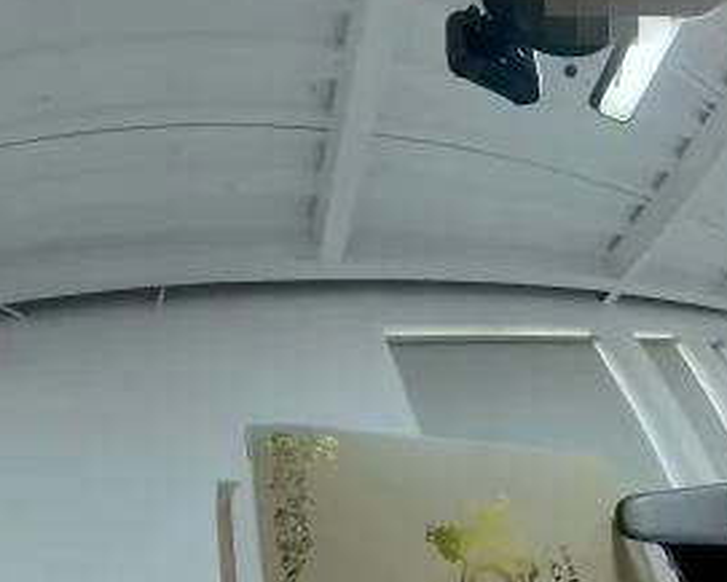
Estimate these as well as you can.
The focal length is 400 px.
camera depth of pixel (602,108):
139.0 cm
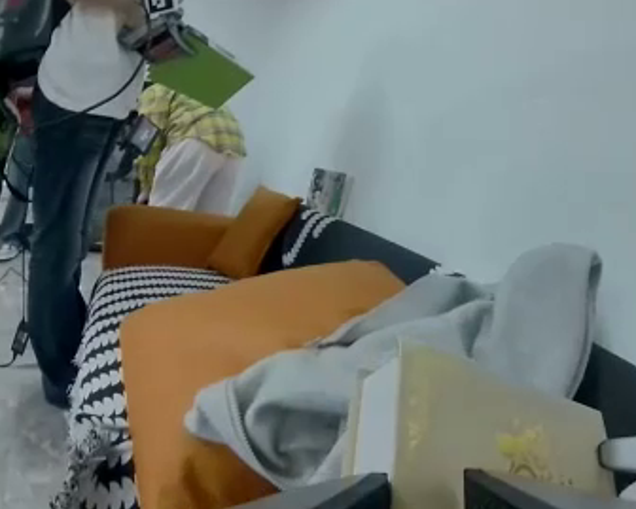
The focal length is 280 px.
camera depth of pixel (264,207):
107.2 cm
